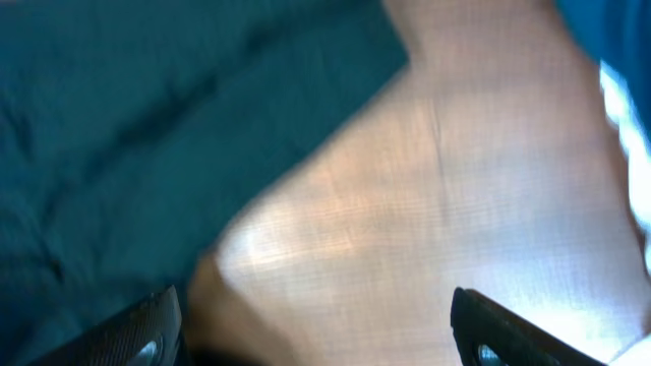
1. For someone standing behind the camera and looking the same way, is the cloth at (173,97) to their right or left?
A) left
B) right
A
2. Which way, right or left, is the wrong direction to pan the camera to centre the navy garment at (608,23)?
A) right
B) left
B
